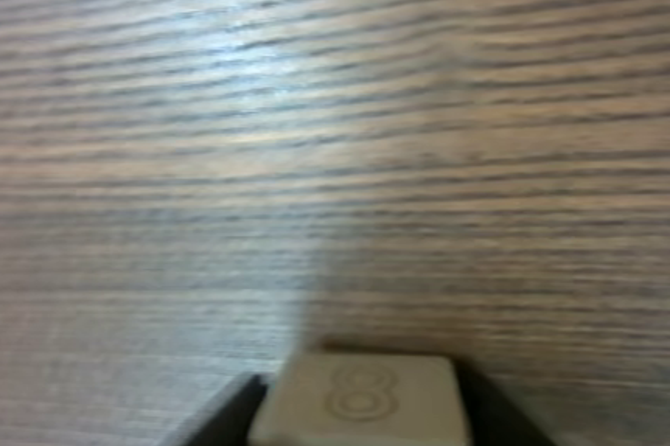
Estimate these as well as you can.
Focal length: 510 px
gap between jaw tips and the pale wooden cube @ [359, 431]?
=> ~2.4 cm
